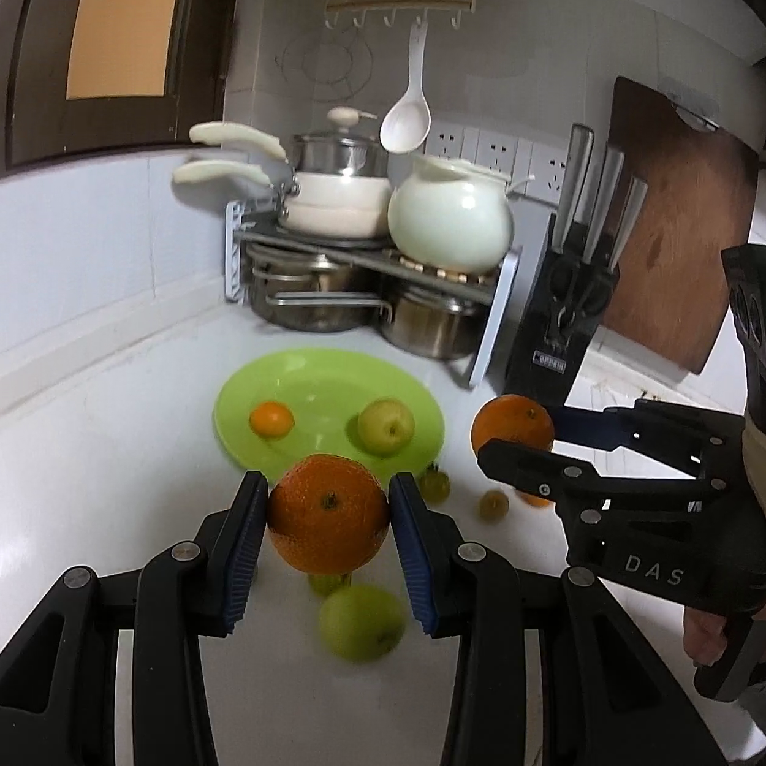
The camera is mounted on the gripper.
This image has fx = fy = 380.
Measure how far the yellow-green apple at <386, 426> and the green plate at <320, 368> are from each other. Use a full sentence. A straight line from the yellow-green apple at <386, 426> to the green plate would be 0.148 meters long.
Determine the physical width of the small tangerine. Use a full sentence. Edge to edge, the small tangerine spans 0.036 meters.
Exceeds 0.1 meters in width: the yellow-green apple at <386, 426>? no
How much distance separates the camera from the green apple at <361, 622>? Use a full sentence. Along the camera's viewing axis, the green apple at <361, 622> is 0.171 meters out.
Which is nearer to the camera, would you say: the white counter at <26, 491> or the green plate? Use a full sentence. Comparing the white counter and the green plate, the smaller distance from the camera belongs to the white counter.
